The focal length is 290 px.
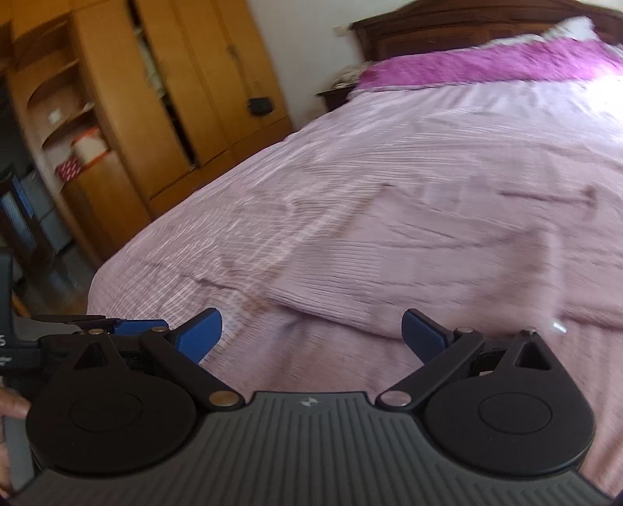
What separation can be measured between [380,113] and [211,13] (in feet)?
6.38

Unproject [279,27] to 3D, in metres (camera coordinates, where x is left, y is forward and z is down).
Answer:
(0.289, 2.074, -1.917)

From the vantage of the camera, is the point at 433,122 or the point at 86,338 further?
the point at 433,122

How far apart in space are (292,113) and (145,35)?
5.236 feet

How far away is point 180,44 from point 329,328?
230.7 centimetres

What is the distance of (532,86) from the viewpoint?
0.82 meters

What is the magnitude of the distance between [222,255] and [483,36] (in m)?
2.04

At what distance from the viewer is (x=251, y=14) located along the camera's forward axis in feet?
6.69

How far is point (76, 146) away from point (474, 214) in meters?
2.21

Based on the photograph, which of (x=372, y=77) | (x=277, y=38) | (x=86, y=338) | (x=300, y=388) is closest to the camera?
(x=86, y=338)

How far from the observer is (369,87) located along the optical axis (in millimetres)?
1390

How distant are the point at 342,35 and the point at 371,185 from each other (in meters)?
2.15

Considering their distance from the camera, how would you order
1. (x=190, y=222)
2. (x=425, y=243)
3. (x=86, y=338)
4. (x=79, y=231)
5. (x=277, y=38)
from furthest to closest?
(x=277, y=38)
(x=79, y=231)
(x=190, y=222)
(x=425, y=243)
(x=86, y=338)

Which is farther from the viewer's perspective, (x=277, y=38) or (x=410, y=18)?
(x=277, y=38)

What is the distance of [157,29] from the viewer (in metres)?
1.45

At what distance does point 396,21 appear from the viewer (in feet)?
5.18

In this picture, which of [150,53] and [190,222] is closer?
[190,222]

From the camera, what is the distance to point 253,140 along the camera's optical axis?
235.2cm

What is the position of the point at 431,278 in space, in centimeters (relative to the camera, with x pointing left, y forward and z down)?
(-10.4, 23.8, 3.2)

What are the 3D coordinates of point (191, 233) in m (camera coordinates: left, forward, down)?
(0.228, 0.516, -0.016)

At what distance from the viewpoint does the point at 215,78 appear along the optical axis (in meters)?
1.95

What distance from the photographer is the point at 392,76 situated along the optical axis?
131.9 centimetres

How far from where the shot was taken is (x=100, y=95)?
52.38 inches
